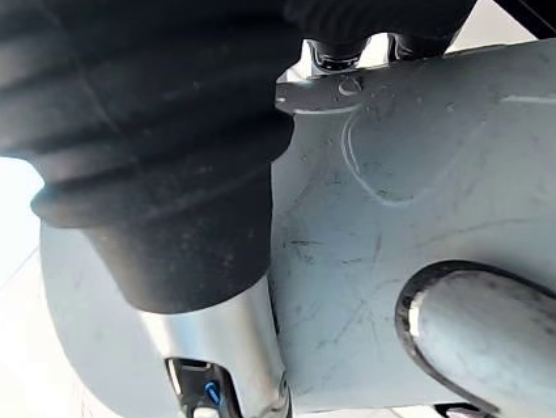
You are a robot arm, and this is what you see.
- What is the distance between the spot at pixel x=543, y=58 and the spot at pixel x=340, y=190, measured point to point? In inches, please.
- Around 1.8 in.
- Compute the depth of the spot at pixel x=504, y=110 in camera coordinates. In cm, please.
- Estimated at 8.1 cm.
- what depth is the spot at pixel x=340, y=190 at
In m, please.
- It's 0.083 m away.
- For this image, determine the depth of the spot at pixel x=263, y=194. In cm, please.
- It's roughly 6.3 cm from the lens.
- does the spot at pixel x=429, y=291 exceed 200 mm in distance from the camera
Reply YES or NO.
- NO
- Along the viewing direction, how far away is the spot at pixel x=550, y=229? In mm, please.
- I'd estimate 73 mm.
